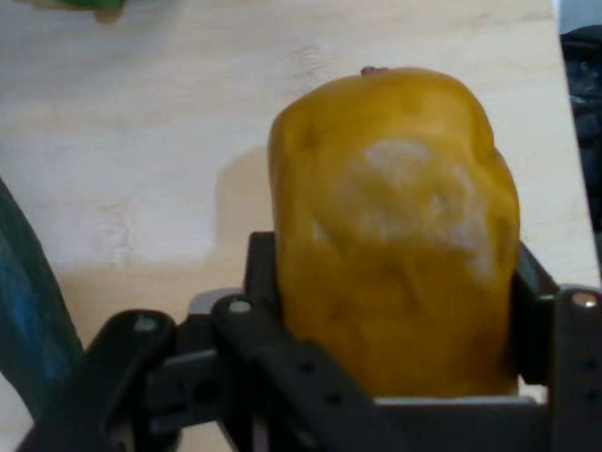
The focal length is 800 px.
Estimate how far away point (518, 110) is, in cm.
27.9
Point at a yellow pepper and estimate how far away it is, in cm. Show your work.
Location: (398, 206)
Opposite edges: (277, 241), (517, 226)
Size in the image = √((517 - 277)² + (241 - 226)²) = 240 px
Actual size ≈ 4.4 cm
Distance from the camera = focal length · actual size / size in the image = 800 · 4.4 / 240 = 14.7 cm
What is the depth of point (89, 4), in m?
0.27
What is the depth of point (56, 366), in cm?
23.8
